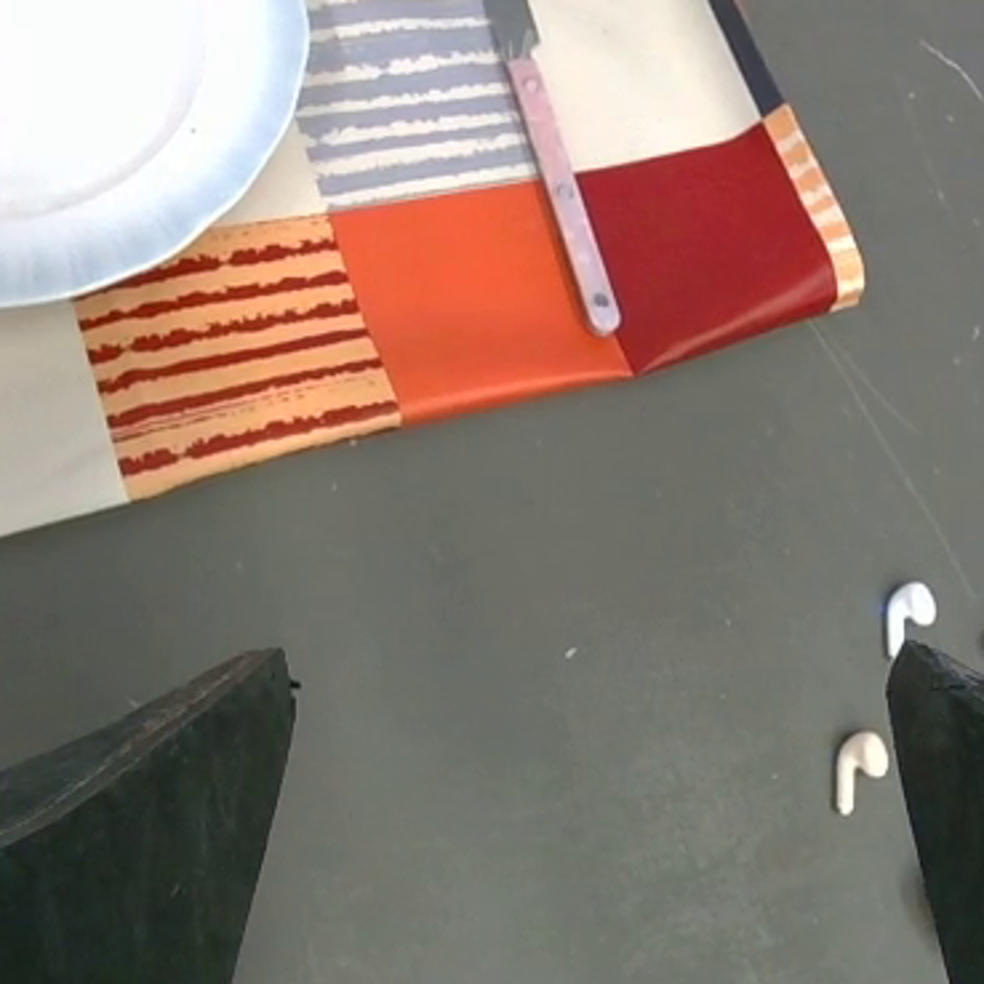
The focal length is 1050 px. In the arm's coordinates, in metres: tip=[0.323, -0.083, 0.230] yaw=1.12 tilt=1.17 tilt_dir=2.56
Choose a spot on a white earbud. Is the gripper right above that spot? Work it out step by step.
White earbud: at (913, 601)
Where the gripper would land: (405, 768)
Offset right in the image ~ 0.195 m
Offset up in the image ~ 0.068 m
Image right, in the arm's axes = (cos(yaw), sin(yaw)) = (cos(1.12), sin(1.12)) = (0.436, 0.900)
Image up, in the arm's axes = (-sin(yaw), cos(yaw)) = (-0.900, 0.436)
Move = offset right * image right + offset up * image up = 0.195 * (0.436, 0.900) + 0.068 * (-0.900, 0.436) = (0.024, 0.205) m
Goal = tip + move = (0.323, -0.083) + (0.024, 0.205) = (0.347, 0.122) m
Length of the move = sqrt(0.024**2 + 0.205**2) = 0.206 m
Lined up (within 0.02 m)? 0.206 >= 0.02, so no
